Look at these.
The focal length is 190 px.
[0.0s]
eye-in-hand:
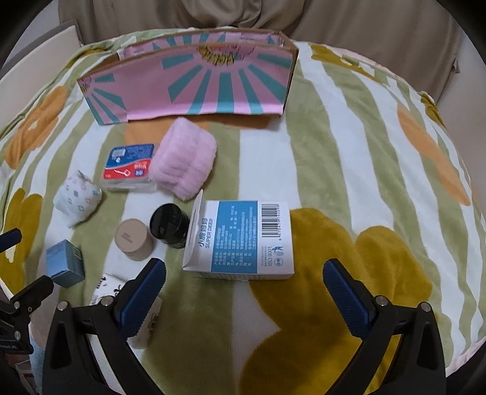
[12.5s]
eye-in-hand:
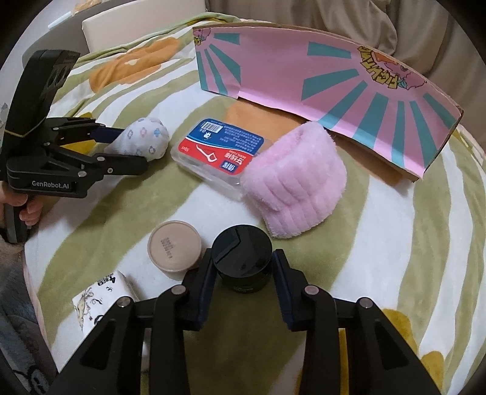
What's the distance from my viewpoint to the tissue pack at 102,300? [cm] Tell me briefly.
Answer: 7.7 cm.
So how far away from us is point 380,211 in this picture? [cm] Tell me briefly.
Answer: 13.1 cm or so.
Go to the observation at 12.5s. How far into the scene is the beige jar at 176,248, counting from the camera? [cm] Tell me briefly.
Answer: 10.5 cm, roughly.
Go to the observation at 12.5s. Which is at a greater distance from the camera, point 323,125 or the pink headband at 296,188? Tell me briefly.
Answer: Point 323,125 is the farther one.
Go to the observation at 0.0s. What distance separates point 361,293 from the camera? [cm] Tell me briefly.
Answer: Looks like 7.0 cm.
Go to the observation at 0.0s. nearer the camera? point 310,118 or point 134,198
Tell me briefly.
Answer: Point 134,198 is nearer the lens.
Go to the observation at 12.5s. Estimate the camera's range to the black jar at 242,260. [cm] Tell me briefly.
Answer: Estimated at 9.4 cm.
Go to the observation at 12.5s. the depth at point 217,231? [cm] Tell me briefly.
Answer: I'd say 13.6 cm.
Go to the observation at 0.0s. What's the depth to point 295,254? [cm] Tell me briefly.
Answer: About 15.6 cm from the camera.
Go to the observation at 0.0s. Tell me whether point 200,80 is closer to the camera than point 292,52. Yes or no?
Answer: no
